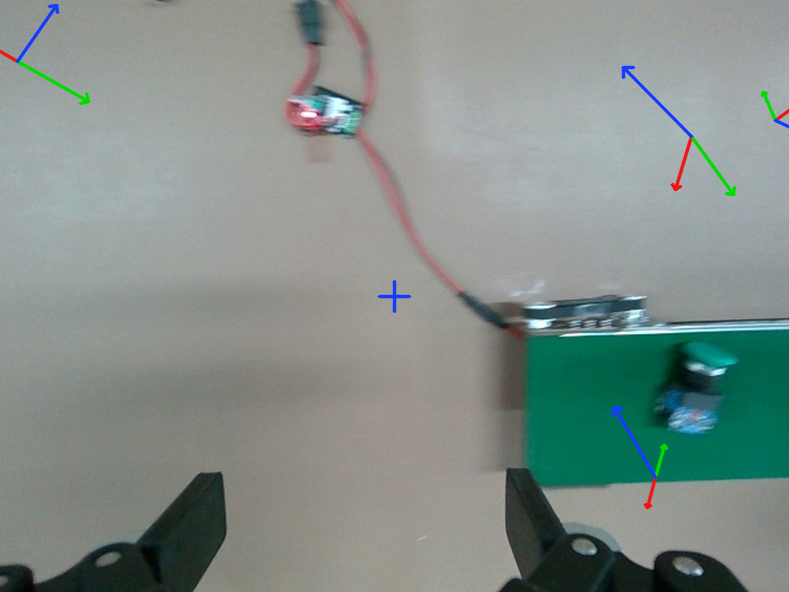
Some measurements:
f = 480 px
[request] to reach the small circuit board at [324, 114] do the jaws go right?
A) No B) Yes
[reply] A
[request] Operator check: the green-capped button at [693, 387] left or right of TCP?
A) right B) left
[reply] A
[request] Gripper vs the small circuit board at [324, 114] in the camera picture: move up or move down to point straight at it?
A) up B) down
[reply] A
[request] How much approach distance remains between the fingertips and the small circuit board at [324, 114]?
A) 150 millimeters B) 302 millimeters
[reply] B
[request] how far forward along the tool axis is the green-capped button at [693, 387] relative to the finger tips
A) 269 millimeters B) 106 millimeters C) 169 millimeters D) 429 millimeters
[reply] A
